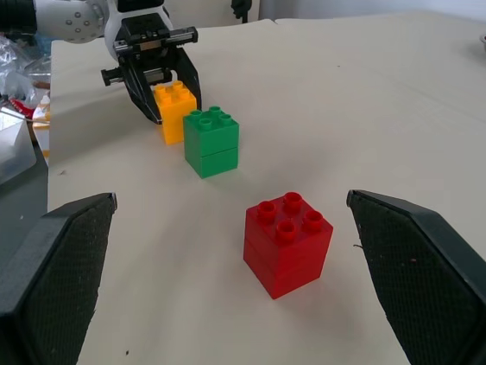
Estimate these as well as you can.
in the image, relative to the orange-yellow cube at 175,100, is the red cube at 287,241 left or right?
right
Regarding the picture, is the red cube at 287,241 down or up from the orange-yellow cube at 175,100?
down
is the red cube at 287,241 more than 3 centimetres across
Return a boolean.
true
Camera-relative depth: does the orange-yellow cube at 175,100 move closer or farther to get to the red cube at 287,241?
closer
